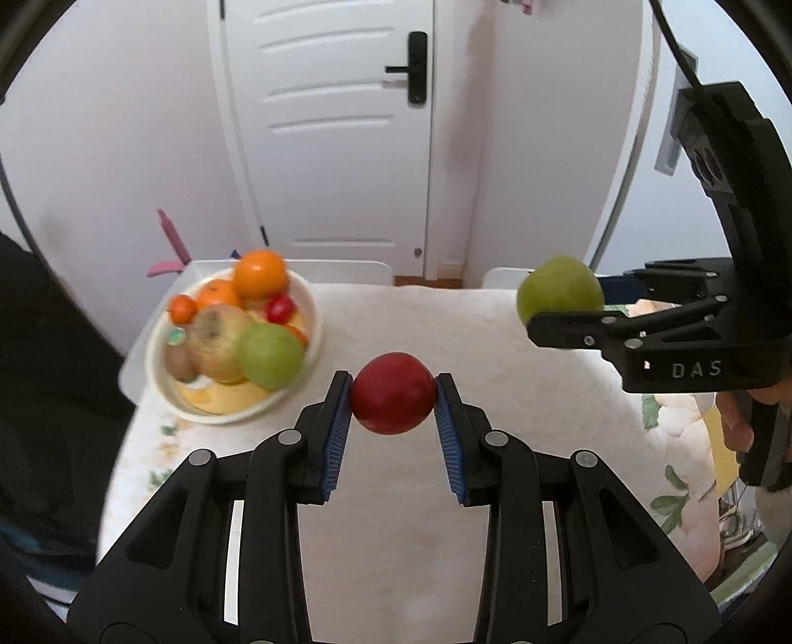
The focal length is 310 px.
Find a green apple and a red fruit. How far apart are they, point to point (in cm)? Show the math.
Green apple: at (562, 285), depth ≈ 15.5 cm
Red fruit: at (394, 392), depth ≈ 10.4 cm
Offset across the image ≈ 10.4 cm
Depth offset = 15.5 − 10.4 = 5.1 cm
Total distance = √(offset across the image² + depth offset²) = √(10.4² + 5.1²) = 11.6 cm
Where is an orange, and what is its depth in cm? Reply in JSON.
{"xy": [260, 273], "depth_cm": 28.0}
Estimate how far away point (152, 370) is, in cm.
22.6
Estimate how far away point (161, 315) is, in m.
0.277
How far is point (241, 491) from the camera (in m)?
0.064
